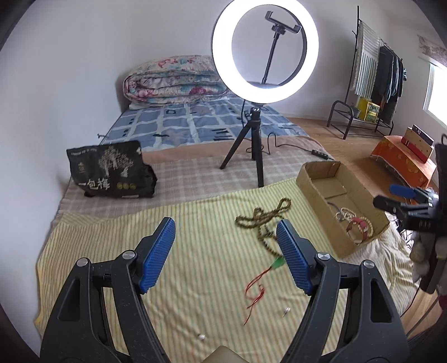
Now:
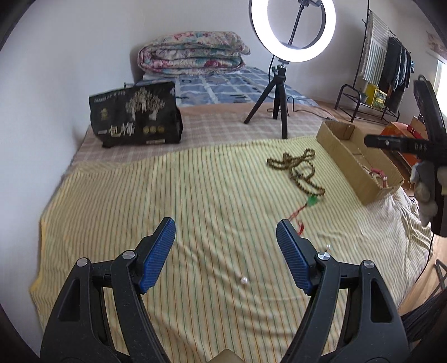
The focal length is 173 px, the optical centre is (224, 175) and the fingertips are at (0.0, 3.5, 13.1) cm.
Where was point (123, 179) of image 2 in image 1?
[102, 236]
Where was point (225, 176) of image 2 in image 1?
[191, 238]
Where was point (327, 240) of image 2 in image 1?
[289, 302]
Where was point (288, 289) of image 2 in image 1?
[242, 345]
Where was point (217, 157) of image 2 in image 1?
[186, 215]
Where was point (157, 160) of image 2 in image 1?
[131, 218]
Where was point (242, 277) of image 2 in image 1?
[200, 334]
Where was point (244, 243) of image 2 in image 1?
[203, 306]
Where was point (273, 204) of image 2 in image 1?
[235, 268]
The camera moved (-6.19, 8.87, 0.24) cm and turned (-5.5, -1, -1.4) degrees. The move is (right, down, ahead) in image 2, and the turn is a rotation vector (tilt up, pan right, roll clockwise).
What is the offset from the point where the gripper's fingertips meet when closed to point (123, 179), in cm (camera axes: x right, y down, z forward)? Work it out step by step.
Same point in image 1: (102, 236)
Lens distortion: too large to triangulate
Depth ≈ 29.9 cm
Right of the camera ≈ -19.8 cm
Down from the camera ≈ 0.8 cm
From the fingertips = (right, down, depth) − fingertips = (-19.8, 0.8, 29.9) − (0.0, 3.5, 13.1) = (-19.8, -2.7, 16.8) cm
Between the fingers? no
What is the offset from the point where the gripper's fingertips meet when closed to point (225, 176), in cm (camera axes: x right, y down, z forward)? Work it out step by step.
Same point in image 1: (191, 238)
Lens distortion: too large to triangulate
Depth ≈ 32.4 cm
Right of the camera = (x − centre x) × depth / focal length = (225 − 224) × 32.4 / 173 = 0.2 cm
Down from the camera = (y − centre y) × depth / focal length = (176 − 175) × 32.4 / 173 = 0.2 cm
From the fingertips = (right, down, depth) − fingertips = (0.2, 0.2, 32.4) − (0.0, 3.5, 13.1) = (0.2, -3.3, 19.3) cm
Between the fingers? no
